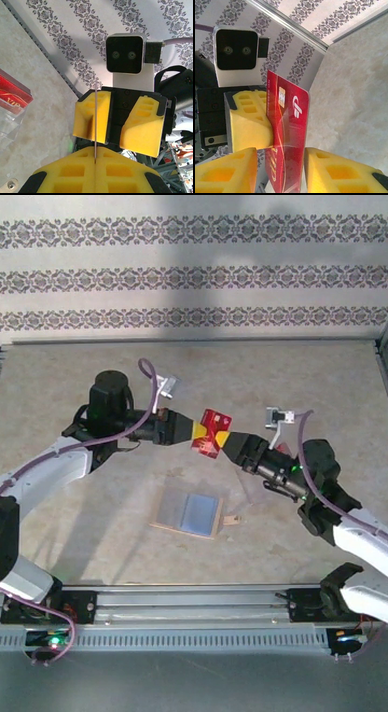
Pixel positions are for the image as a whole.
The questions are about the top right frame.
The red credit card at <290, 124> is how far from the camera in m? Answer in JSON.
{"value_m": 0.092}

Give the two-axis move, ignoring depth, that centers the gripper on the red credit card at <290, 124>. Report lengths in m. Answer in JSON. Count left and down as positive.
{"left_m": -0.005, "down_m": -0.017}

